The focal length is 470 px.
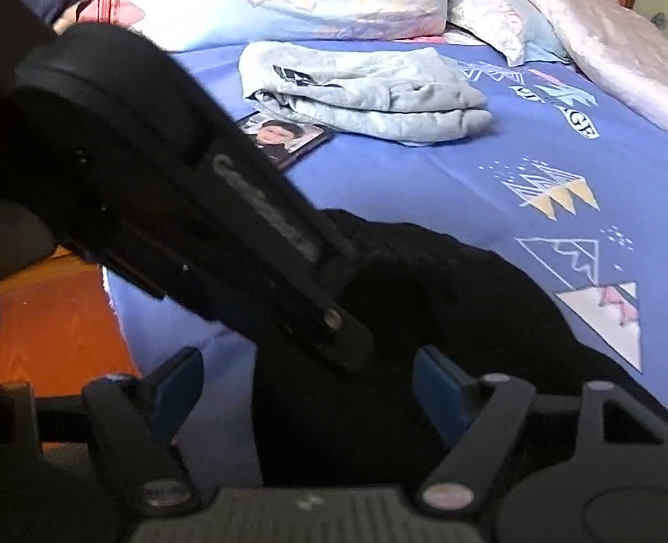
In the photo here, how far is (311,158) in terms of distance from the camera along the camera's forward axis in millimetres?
411

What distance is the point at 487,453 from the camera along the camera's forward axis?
0.228 feet

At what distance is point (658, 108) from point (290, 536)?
984mm

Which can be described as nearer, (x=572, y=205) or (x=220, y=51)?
(x=572, y=205)

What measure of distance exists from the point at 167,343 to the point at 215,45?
497mm

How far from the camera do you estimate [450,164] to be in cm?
44.5

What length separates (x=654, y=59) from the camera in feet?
3.01

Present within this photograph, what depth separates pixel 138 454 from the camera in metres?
0.07

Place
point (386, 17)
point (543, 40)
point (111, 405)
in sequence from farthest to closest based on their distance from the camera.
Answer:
1. point (543, 40)
2. point (386, 17)
3. point (111, 405)

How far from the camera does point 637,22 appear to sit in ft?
3.89

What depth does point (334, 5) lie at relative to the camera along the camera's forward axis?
0.64 metres

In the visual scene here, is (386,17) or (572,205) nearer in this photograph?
(572,205)

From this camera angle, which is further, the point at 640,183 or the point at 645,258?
the point at 640,183

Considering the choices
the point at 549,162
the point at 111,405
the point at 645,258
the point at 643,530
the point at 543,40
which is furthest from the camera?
the point at 543,40

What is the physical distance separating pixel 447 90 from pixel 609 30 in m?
0.85

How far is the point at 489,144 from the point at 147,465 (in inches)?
19.73

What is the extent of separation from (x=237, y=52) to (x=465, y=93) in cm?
29.3

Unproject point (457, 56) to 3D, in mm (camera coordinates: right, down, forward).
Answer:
(212, -358, 744)

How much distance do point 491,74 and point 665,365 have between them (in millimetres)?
567

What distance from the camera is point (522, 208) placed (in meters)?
0.41

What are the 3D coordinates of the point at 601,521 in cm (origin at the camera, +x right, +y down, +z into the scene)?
(3.5, 3.3, 5.0)

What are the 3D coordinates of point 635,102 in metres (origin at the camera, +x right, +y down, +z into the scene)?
(0.592, -0.318, 0.771)

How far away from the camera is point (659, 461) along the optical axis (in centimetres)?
5.9
